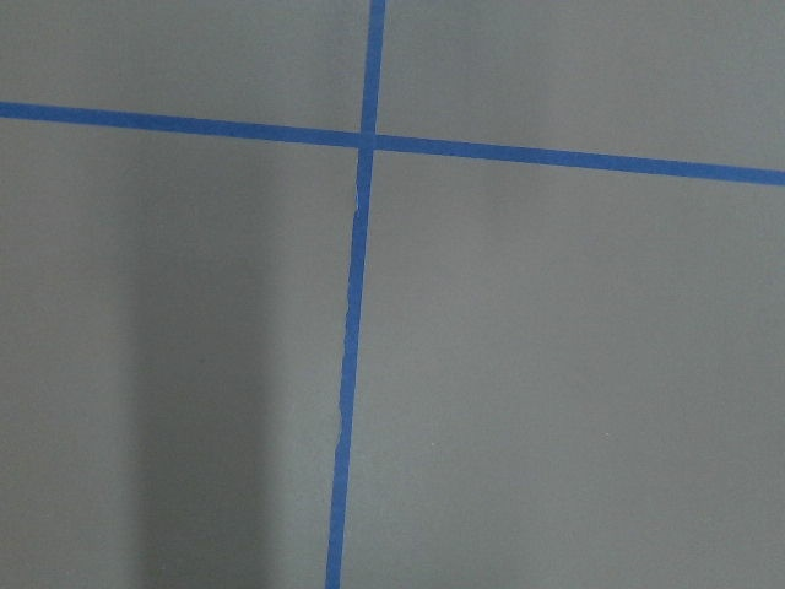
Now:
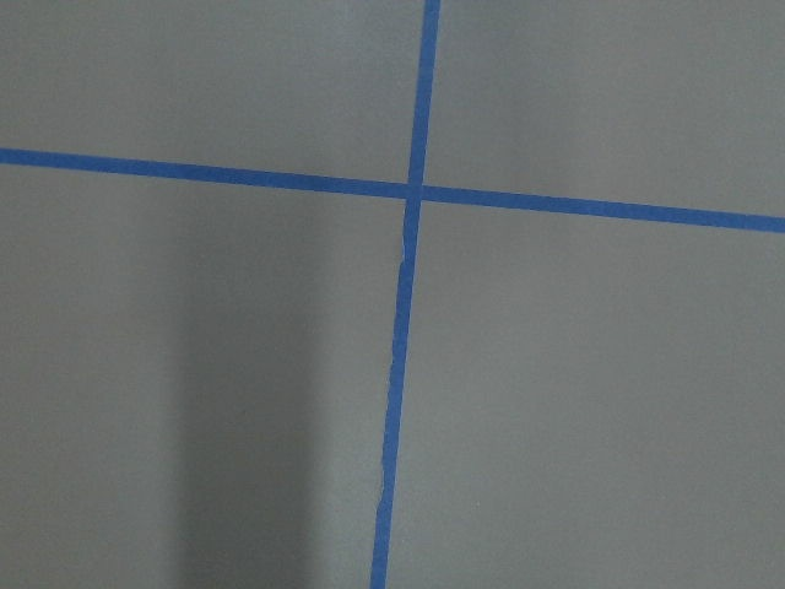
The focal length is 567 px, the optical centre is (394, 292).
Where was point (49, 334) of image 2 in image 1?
[1, 286]
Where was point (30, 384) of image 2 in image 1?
out of view
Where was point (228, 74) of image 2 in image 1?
[176, 20]
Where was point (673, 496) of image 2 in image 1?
[617, 432]
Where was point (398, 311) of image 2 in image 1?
[352, 259]
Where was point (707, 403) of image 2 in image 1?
[648, 343]
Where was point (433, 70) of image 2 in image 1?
[384, 18]
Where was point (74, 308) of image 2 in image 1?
[25, 260]
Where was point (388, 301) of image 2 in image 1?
[342, 249]
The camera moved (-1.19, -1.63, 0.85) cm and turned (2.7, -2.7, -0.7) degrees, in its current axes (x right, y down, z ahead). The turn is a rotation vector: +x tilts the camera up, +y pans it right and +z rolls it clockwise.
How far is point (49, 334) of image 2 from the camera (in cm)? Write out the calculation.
Match in image 1: (1, 286)
Lens distortion: small
Corrected for the turn = (1, 286) rotated by (-2.7, 2.7, 0.7) degrees = (39, 308)
Disparity in y = 308 − 334 = -26 px
Pixels from centre = 308 − 292 = 16 px
Depth = (focal length × move down − pixels from centre × move ahead) ÷ disparity = (567 × (-1.63) − 16 × 0.85) ÷ (-26) = (-924.21 − 13.6) ÷ (-26) = -937.81 ÷ (-26) = 36.1 cm
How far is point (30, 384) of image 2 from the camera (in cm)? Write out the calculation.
Match in image 1: out of view, so can't triangulate
Depth ≈ 36.9 cm
